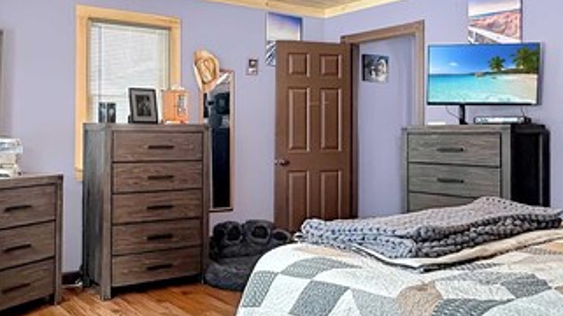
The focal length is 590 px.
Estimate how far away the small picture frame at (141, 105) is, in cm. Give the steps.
Endpoints: (143, 87), (143, 123)
Physical span ≈ 25.4 cm
Span in pixels = 123 − 87 = 36 px
Depth = focal length × physical span ÷ span in pixels = 590 × 25.4 ÷ 36 = 416.3 cm
